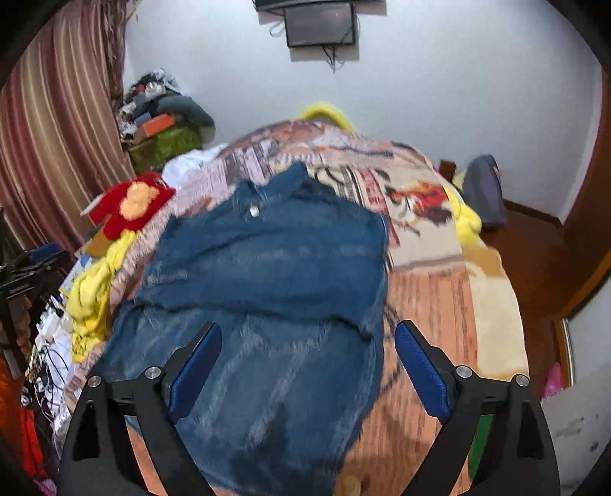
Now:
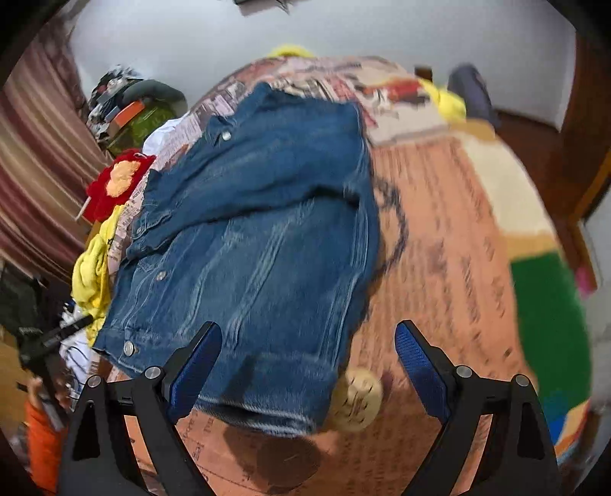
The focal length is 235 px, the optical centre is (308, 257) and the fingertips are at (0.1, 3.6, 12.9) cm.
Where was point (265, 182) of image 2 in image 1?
[290, 293]
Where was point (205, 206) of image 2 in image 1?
[226, 293]
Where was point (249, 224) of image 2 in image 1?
[269, 328]
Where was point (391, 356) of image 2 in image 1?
[372, 467]
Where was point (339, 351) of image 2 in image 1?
[339, 465]
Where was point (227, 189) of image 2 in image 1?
[251, 284]
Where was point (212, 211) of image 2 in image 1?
[234, 301]
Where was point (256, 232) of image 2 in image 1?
[275, 342]
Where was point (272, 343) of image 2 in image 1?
[289, 455]
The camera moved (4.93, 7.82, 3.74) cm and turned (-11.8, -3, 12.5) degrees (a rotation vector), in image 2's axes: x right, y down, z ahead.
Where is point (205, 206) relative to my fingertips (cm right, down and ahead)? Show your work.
In image 1: (226, 293)
Lens distortion: too large to triangulate
Depth by eye: about 30.5 cm
Right of the camera: about -14.5 cm
Down from the camera: about -7.2 cm
Offset = (right, down, depth) - fingertips = (-14.5, -7.2, 30.5) - (0.1, 3.6, 12.9) = (-14.6, -10.8, 17.6) cm
Would closing now pinch that exact spot? no
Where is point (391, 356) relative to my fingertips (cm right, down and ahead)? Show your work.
In image 1: (372, 467)
Lens distortion: too large to triangulate
Depth by eye: about 14.0 cm
Right of the camera: about 5.6 cm
Down from the camera: about 6.6 cm
Offset = (right, down, depth) - fingertips = (5.6, 6.6, 14.0) - (0.1, 3.6, 12.9) = (5.5, 3.0, 1.1) cm
Would closing now pinch that exact spot? no
